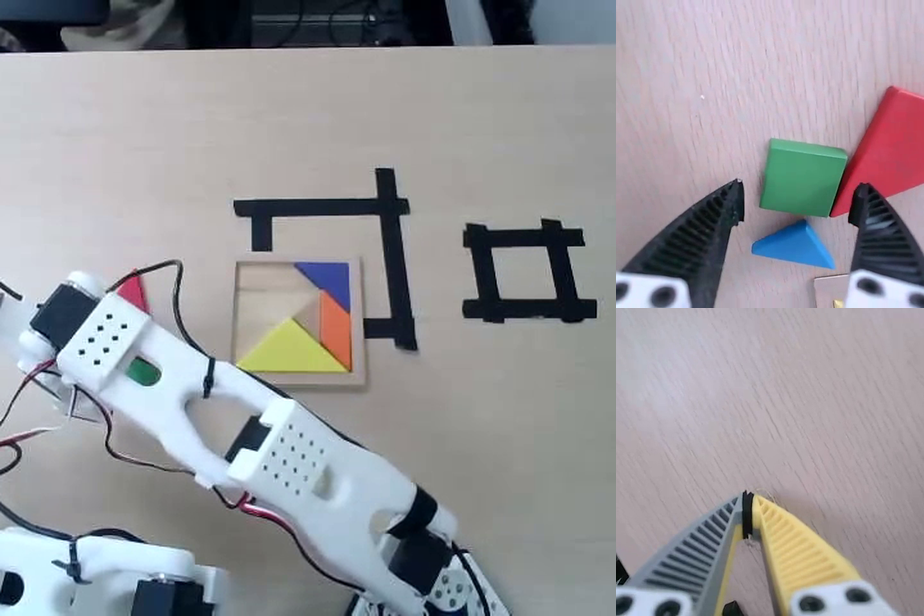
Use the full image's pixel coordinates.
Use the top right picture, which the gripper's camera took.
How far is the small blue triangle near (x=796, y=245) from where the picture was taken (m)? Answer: 0.157 m.
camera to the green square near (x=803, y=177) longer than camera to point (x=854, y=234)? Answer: No.
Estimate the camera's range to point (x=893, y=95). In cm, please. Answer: 12.4 cm.
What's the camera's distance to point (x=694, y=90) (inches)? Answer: 5.0 in.
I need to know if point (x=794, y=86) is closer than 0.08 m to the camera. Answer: No.
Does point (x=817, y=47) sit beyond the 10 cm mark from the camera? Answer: Yes.
